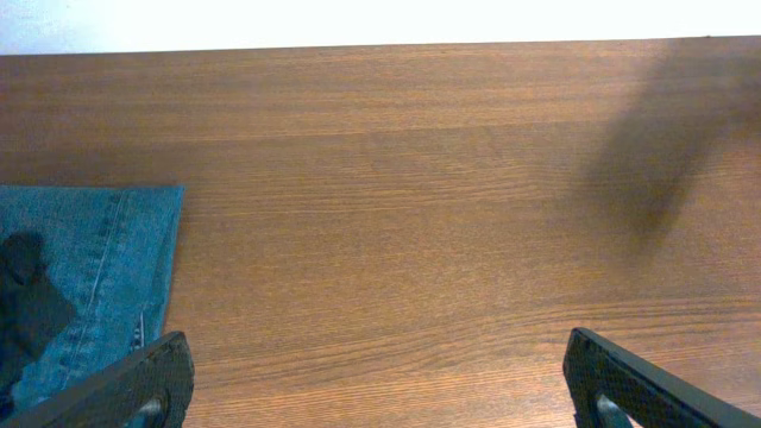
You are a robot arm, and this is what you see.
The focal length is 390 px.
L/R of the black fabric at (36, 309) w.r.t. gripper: Left
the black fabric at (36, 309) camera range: 12 inches
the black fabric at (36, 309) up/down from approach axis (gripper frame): Down 5 inches
